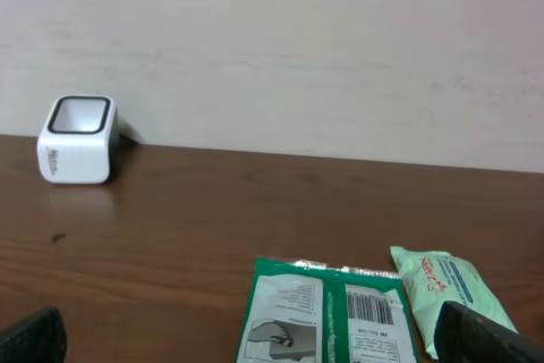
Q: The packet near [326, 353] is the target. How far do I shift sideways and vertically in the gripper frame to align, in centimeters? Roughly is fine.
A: Shift 6 cm right and 14 cm down.
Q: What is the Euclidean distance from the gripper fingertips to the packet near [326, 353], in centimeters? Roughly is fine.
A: 20 cm, roughly.
